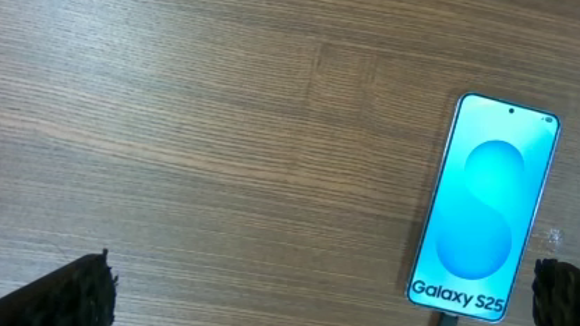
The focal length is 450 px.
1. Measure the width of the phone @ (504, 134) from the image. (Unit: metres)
0.069 metres
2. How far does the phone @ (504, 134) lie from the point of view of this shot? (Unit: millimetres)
297 millimetres
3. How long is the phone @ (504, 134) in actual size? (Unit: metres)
0.144 metres
